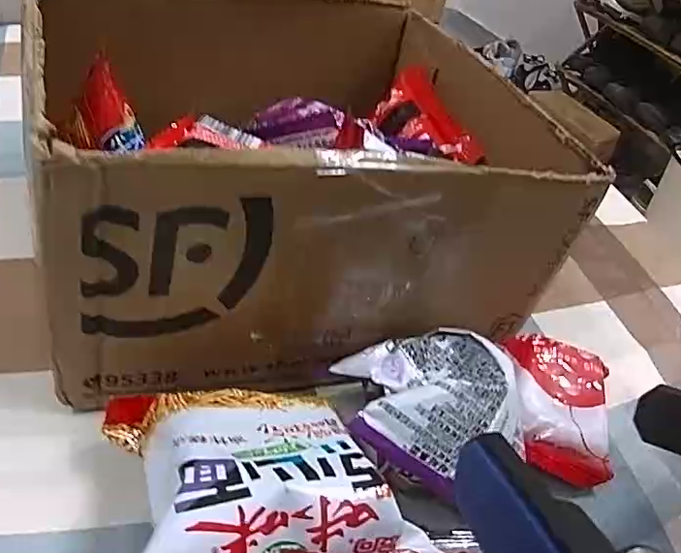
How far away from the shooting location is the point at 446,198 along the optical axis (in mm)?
231

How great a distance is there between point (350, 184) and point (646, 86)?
2.225 m

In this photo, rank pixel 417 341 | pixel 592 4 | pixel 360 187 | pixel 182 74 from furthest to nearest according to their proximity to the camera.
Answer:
pixel 592 4, pixel 182 74, pixel 417 341, pixel 360 187

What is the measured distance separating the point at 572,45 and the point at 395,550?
2956 millimetres

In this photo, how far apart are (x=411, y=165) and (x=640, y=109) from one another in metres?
2.061

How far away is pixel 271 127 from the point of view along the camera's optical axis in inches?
12.45

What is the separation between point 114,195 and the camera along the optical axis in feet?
0.573

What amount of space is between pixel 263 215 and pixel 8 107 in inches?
13.79

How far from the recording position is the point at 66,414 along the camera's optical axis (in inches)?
9.70

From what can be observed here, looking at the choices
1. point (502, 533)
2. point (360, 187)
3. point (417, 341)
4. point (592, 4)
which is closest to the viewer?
point (502, 533)

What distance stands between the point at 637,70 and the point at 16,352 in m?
2.353

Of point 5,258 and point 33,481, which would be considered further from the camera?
point 5,258

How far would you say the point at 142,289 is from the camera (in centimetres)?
20.6

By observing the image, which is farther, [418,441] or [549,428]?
[549,428]

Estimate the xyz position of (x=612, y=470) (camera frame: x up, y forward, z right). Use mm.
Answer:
(-111, 314, 166)

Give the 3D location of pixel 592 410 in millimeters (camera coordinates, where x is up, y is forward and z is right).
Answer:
(-72, 305, 142)

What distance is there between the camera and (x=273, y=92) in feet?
1.289

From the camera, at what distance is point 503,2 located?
10.006 feet

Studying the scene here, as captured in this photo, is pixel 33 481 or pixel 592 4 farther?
pixel 592 4

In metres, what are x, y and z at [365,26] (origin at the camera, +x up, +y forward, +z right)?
(0.171, 0.389, 0.023)

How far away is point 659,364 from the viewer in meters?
0.399

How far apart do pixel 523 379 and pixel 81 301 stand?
0.736 ft

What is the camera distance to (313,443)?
19.7 cm
